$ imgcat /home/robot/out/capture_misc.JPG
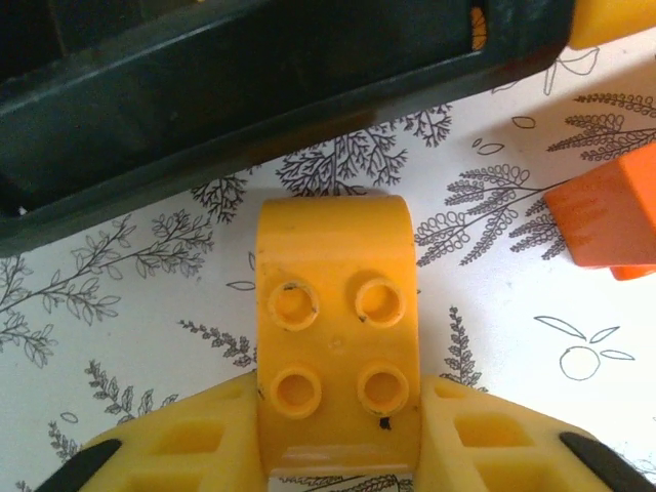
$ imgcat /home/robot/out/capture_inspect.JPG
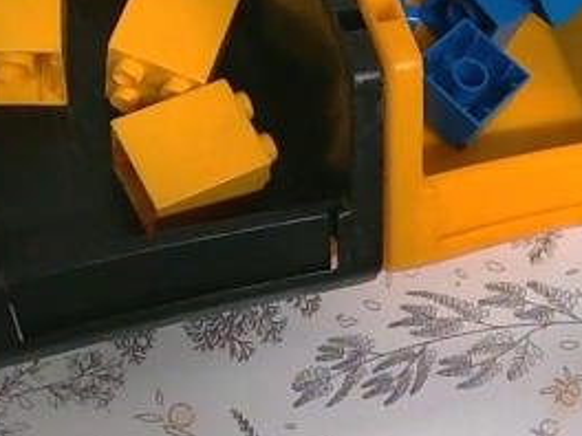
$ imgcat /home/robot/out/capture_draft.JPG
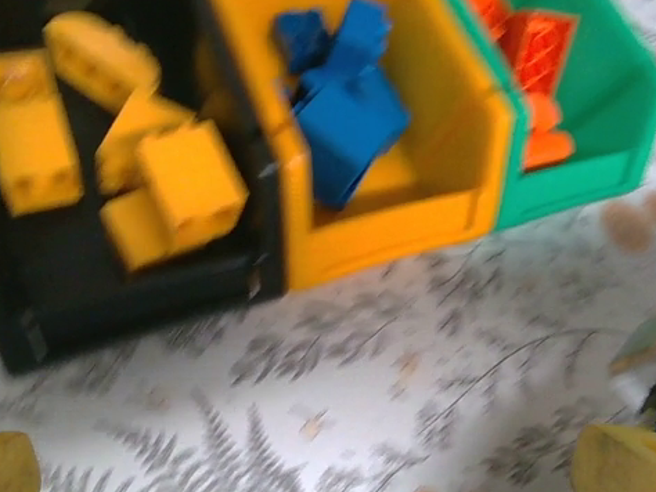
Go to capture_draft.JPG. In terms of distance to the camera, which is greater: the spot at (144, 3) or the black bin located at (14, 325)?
The spot at (144, 3)

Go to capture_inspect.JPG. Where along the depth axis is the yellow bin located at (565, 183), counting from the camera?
0.267m

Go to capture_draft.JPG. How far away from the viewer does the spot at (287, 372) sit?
0.262m

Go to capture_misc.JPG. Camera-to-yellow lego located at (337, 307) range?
0.077m

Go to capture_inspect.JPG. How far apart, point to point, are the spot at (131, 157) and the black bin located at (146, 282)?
0.041m

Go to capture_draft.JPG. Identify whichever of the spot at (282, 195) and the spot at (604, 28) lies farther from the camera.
The spot at (604, 28)

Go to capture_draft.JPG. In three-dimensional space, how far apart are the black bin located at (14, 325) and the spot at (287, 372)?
0.124m

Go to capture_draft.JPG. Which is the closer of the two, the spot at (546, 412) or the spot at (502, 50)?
The spot at (546, 412)

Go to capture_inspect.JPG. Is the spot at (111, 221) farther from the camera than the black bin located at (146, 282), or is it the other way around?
The spot at (111, 221)

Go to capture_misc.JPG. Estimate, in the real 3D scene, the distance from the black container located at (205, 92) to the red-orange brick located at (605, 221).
0.076m

